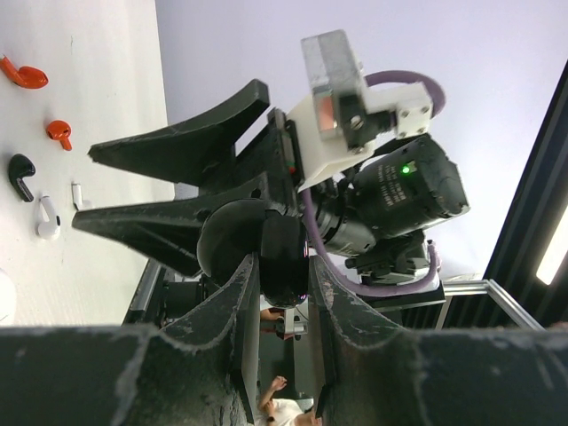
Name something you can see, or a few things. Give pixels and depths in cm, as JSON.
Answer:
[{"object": "black round case", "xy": [240, 240], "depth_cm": 14.0}]

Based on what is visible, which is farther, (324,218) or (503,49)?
(503,49)

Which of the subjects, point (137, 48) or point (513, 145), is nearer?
point (137, 48)

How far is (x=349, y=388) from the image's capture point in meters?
0.06

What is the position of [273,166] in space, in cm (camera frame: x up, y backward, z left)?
(2.6, -19.7, 0.9)

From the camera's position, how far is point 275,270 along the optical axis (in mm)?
130

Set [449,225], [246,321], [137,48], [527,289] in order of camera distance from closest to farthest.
[246,321] → [137,48] → [449,225] → [527,289]

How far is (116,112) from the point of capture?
0.41 meters

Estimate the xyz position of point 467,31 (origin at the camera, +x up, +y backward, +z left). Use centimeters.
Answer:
(39.2, -74.2, -38.5)

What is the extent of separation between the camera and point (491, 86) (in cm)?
80.6

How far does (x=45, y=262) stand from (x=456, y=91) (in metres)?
0.85

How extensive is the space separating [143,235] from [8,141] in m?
0.11

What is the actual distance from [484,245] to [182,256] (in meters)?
1.05

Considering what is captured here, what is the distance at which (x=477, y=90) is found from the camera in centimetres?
80.6

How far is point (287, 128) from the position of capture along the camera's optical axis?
21.6 cm

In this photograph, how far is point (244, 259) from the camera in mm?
131

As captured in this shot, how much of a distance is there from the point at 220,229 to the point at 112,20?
0.39 metres

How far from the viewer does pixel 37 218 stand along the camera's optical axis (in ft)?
0.81
